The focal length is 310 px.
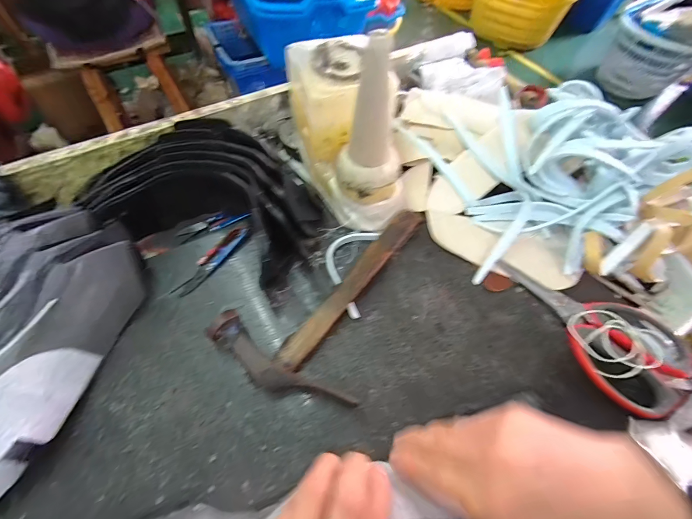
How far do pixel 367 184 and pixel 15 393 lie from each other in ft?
1.10

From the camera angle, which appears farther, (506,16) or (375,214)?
(506,16)

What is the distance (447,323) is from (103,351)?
1.091ft

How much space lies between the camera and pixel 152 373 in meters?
0.29

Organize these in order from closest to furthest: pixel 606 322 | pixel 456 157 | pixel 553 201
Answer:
pixel 606 322 → pixel 553 201 → pixel 456 157

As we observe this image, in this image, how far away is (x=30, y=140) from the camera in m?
1.12

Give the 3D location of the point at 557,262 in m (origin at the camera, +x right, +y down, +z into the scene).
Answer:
(0.244, 0.003, 0.360)

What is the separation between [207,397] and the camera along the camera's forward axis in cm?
28.3

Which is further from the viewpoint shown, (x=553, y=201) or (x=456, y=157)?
(x=456, y=157)

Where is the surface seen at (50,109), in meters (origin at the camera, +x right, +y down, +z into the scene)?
(-1.159, -0.588, 1.226)

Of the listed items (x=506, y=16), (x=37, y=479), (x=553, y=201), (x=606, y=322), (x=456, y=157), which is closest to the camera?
(x=37, y=479)

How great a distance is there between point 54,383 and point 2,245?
124mm

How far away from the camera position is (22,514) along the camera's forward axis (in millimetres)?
237

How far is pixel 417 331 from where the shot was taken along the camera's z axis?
32.0 centimetres

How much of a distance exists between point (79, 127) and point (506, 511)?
1.82 metres

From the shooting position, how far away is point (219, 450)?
264mm

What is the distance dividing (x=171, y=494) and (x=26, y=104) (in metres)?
1.57

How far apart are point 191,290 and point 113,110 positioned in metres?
1.10

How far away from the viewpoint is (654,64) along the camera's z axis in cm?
161.6

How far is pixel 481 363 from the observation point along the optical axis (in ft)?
1.00

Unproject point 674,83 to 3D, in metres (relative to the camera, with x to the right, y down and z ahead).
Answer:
(1.818, -0.975, 1.733)

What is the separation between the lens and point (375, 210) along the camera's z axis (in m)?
0.35
